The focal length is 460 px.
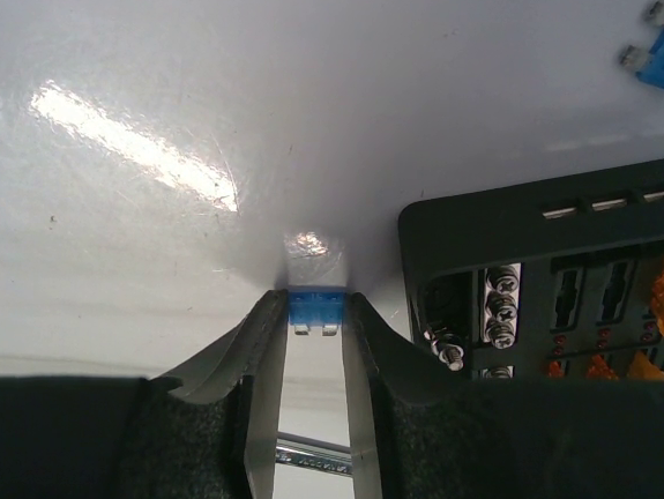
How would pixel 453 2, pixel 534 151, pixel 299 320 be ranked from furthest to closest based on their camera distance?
1. pixel 299 320
2. pixel 534 151
3. pixel 453 2

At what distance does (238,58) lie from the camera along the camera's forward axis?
10.7 centimetres

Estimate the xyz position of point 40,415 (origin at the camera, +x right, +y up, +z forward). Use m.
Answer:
(-0.020, -0.012, 0.031)

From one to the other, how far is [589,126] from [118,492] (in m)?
0.131

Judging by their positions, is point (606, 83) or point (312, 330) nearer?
point (606, 83)

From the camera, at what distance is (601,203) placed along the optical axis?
11.7cm

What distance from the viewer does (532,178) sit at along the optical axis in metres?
0.128

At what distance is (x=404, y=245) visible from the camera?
12.6 centimetres

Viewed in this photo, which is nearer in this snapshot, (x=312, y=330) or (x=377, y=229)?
(x=377, y=229)

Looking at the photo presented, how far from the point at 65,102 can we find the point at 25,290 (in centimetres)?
6.9

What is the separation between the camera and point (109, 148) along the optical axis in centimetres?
11.8

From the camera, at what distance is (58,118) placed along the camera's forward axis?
0.113m

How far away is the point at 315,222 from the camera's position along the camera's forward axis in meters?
0.134

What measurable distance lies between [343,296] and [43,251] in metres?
0.094

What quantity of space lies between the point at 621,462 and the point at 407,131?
9.9cm

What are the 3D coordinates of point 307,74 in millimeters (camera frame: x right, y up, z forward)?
(-6, 42, 109)

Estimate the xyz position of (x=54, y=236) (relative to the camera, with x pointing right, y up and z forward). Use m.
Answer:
(-0.083, 0.004, 0.134)

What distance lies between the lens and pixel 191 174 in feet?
0.406

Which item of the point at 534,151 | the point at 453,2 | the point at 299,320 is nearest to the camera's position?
the point at 453,2

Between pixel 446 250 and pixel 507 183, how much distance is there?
30 millimetres

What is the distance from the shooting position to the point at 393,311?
0.156 metres

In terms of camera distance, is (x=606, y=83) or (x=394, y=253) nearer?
(x=606, y=83)
